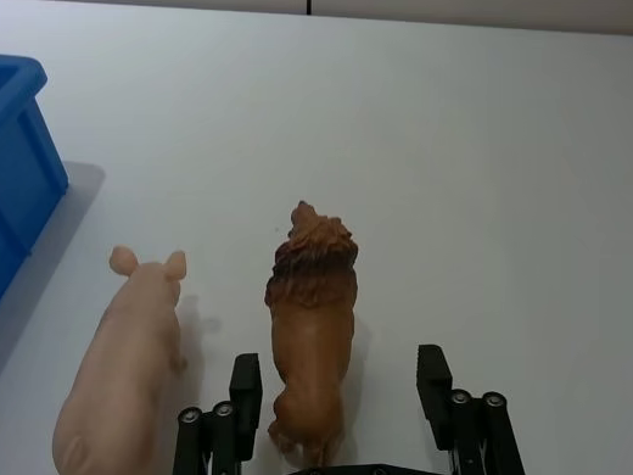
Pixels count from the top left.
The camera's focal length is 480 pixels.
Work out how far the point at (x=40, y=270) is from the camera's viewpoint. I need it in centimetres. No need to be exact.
around 24 cm

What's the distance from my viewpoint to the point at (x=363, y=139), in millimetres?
around 327 mm

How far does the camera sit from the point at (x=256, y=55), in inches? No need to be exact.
around 16 in

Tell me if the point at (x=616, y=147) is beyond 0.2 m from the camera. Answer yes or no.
yes

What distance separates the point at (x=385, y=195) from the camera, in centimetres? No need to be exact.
around 29 cm

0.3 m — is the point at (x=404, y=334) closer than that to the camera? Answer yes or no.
yes

